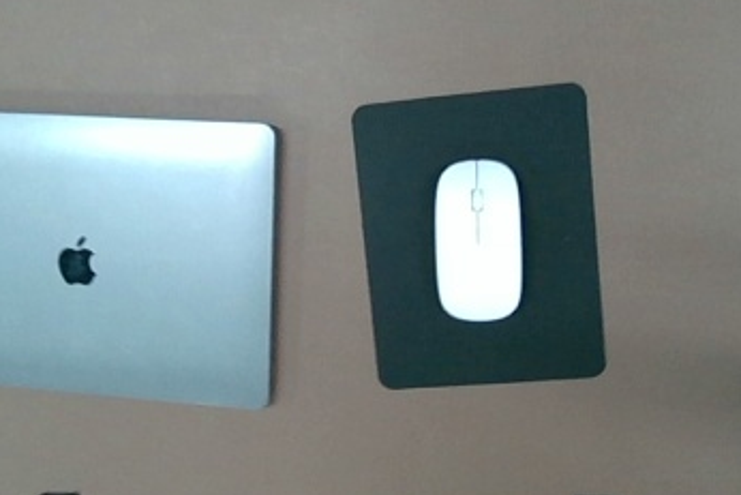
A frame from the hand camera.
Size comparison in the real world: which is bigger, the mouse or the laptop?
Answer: laptop
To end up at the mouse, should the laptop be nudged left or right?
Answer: right
